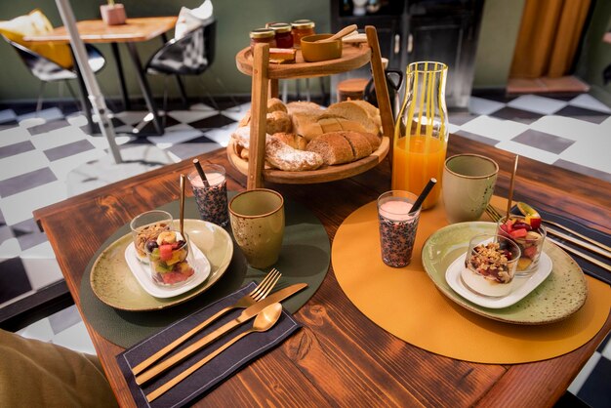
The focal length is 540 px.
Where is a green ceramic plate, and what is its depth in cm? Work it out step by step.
Pixel: (529, 307)
Opposite edges: (424, 249), (582, 304)
Size in the image = √((582 - 424)² + (304 - 249)²) = 167 px
True size ≈ 22.2 cm
Distance from the camera = focal length · true size / size in the image = 540 · 22.2 / 167 = 71.8 cm
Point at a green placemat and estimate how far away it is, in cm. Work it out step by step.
Pixel: (290, 263)
Opposite edges: (85, 317), (329, 243)
Size in the image = √((329 - 85)² + (317 - 243)²) = 255 px
True size ≈ 37.4 cm
Distance from the camera = focal length · true size / size in the image = 540 · 37.4 / 255 = 79.2 cm
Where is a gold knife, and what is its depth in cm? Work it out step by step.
Pixel: (220, 332)
Opposite edges: (136, 383), (305, 283)
Size in the image = √((305 - 136)² + (383 - 283)²) = 196 px
True size ≈ 25.1 cm
Distance from the camera = focal length · true size / size in the image = 540 · 25.1 / 196 = 69.2 cm
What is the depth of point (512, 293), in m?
0.69
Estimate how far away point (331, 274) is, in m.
0.78
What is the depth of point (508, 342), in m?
0.66
